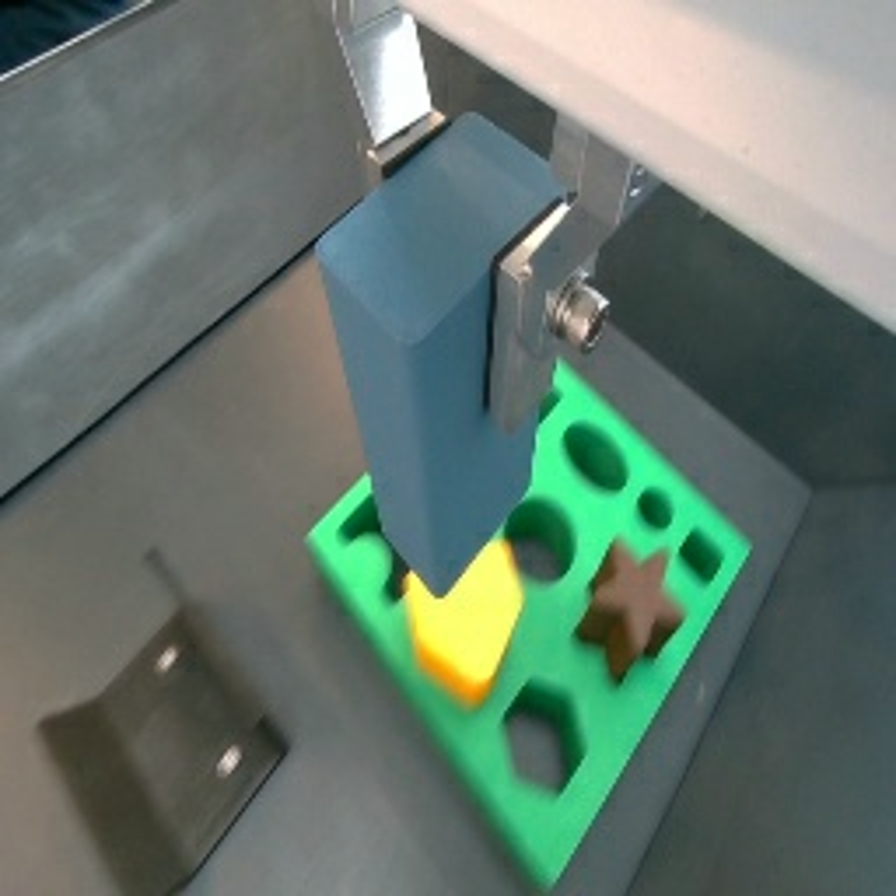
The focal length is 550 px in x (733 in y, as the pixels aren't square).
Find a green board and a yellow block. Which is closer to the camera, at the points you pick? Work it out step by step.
Green board: at (579, 495), depth ~ 41.0 cm
Yellow block: at (463, 638), depth ~ 31.2 cm
Comparison: 31.2 < 41.0
Closer: yellow block
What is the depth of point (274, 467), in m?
0.472
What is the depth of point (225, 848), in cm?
35.4
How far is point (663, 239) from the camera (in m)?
0.486
